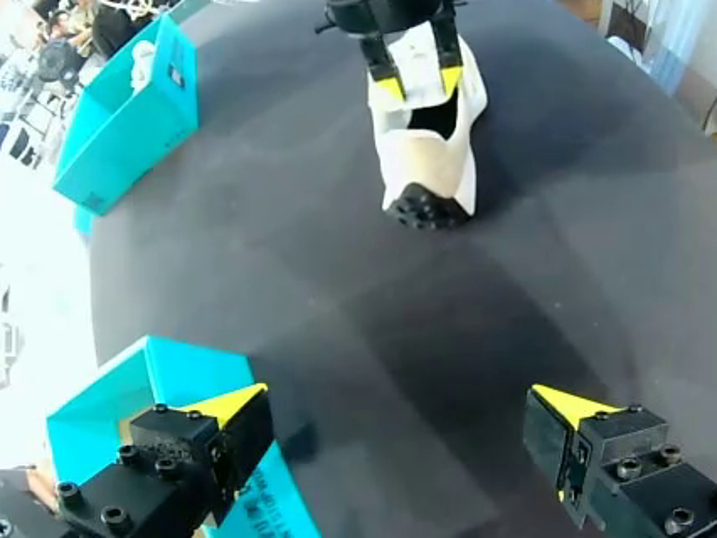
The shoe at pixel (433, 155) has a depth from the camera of 276 mm.
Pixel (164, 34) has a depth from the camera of 530 mm.
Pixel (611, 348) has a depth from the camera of 262 mm.
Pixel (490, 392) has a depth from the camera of 291 mm.
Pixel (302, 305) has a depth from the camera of 379 mm.
